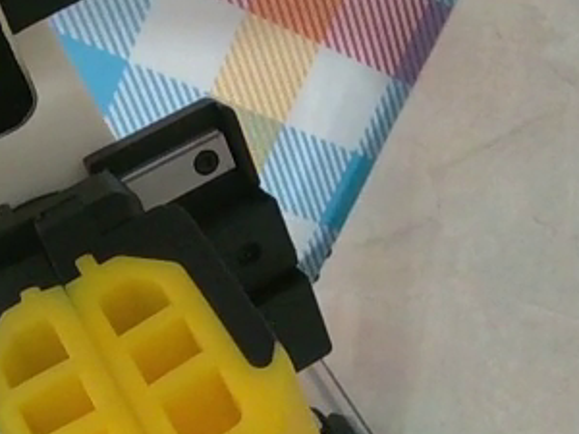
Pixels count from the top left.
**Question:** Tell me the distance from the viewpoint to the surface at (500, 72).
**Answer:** 24.8 in

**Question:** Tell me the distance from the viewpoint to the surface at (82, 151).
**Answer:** 6.6 in

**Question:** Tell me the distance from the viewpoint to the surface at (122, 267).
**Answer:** 5.1 in

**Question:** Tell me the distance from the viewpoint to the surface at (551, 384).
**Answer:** 19.1 in

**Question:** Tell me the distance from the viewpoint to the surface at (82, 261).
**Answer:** 5.3 in

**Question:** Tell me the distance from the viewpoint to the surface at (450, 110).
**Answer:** 26.5 in

